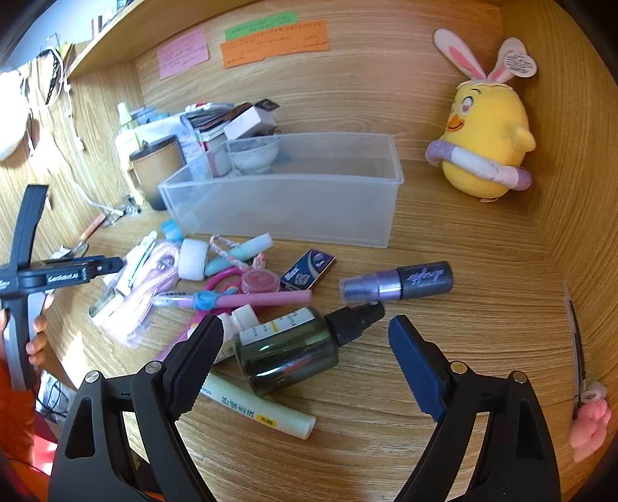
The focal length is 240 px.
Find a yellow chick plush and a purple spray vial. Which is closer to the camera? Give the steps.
Yellow chick plush: at (483, 151), depth: about 20.1 cm
Purple spray vial: at (398, 282), depth: about 16.2 cm
Depths: 16.2 < 20.1
Closer: purple spray vial
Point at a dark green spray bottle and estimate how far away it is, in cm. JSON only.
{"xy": [294, 348], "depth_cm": 11.8}
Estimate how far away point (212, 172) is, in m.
0.32
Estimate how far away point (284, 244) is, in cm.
24.6
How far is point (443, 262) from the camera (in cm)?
16.2
